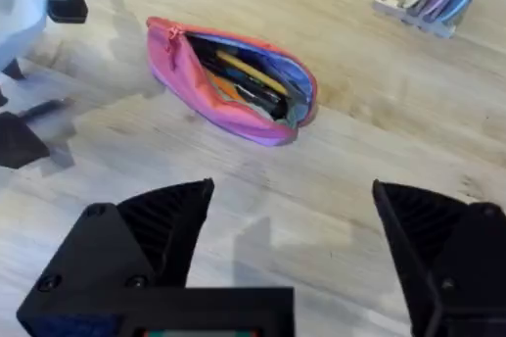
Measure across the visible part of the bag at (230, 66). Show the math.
Physical size: about 10.5 cm
Edges: (210, 120), (243, 36)
Apparent size = sqrt((243 - 210)^2 + (120 - 36)^2) = 90 px
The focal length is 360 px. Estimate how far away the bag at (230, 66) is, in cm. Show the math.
Depth = focal length * physical size / apparent size = 360 * 10.5 / 90 = 42.0 cm
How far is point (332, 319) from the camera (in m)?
0.43
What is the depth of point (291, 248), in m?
0.45
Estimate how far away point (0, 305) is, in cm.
40.5
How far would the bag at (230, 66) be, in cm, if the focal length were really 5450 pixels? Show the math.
Depth = focal length * physical size / apparent size = 5450 * 10.5 / 90 = 635.8 cm
